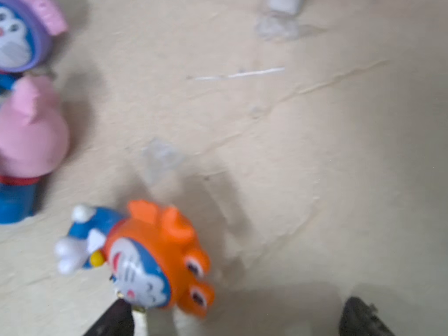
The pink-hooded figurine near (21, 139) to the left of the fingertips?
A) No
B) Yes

B) Yes

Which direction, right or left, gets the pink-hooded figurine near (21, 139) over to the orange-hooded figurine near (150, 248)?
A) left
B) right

B) right

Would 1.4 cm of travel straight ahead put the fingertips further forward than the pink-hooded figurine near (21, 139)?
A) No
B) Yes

A) No

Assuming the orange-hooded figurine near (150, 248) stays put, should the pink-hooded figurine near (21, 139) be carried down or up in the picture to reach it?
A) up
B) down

B) down

